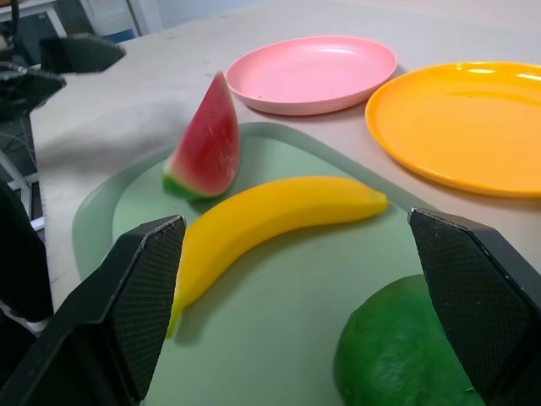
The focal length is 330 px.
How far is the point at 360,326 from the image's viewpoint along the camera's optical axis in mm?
126

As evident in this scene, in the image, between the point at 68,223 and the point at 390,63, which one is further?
the point at 390,63

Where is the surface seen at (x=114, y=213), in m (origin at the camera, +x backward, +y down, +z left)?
(-0.248, 0.008, 0.113)

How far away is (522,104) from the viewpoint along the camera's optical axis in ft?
0.861

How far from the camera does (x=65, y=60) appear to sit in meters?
0.243

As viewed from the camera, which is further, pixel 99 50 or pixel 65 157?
pixel 65 157

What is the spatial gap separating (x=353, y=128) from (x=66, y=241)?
0.239m

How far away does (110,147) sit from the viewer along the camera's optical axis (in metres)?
0.338

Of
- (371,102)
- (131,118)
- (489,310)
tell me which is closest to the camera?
(489,310)

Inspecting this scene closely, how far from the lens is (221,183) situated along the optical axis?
9.49 inches

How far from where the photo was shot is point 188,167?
0.731 feet

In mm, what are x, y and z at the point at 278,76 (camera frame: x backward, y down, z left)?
(-393, -149, -14)

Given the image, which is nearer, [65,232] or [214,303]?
[214,303]

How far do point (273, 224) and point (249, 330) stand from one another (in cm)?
6.3

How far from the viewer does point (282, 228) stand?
0.666ft

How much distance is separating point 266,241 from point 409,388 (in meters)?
0.114

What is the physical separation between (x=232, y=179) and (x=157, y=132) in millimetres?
136

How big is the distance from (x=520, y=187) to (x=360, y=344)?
159 mm

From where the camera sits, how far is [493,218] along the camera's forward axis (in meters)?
0.191

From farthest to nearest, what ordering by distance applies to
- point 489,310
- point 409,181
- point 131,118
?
point 131,118, point 409,181, point 489,310

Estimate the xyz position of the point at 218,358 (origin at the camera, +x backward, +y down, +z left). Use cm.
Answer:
(-15.5, 7.3, 2.2)

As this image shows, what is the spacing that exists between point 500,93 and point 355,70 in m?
0.142

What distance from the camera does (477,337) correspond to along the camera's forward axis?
0.070 m
